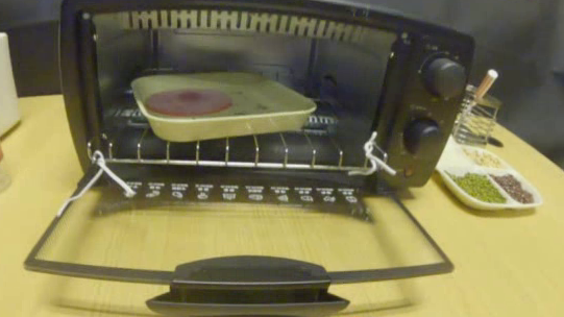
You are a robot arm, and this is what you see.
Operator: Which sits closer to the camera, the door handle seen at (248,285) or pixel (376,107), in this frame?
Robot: The door handle seen at (248,285)
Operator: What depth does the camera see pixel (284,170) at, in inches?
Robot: 12.1 inches
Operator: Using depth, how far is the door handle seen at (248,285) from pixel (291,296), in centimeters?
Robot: 2.9 centimeters
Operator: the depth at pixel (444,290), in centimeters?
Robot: 22.2 centimeters
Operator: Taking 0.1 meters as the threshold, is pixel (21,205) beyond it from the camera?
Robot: Yes
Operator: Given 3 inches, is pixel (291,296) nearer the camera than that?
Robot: No
